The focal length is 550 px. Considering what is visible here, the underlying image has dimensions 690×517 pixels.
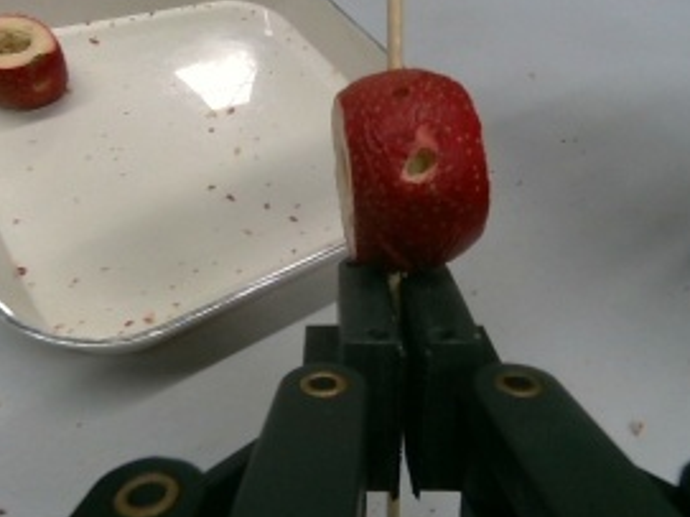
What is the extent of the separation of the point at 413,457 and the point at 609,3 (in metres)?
0.338

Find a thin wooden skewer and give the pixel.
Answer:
(395, 8)

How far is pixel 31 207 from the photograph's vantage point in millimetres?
152

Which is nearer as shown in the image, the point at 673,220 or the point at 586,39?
the point at 673,220

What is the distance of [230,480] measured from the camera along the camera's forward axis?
0.063m

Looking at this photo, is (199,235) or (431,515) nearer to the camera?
(431,515)

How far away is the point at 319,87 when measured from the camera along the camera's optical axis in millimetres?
212

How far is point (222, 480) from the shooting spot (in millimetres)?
61

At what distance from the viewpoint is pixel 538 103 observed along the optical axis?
0.802 ft

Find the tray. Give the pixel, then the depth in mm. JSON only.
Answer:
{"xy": [108, 324], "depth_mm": 137}

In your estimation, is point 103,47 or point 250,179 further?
point 103,47

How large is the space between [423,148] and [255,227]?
0.325 feet

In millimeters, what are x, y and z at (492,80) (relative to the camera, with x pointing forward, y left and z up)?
(248, -65, 79)

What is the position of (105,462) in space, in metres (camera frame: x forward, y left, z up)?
(0.120, 0.053, -0.045)

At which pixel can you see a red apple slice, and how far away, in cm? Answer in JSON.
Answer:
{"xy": [416, 187], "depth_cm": 7.3}

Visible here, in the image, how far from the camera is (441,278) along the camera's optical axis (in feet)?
0.282

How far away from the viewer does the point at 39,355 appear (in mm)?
131

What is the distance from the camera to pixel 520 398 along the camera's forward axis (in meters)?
0.064

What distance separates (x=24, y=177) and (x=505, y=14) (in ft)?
0.801

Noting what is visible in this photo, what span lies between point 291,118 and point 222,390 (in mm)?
104
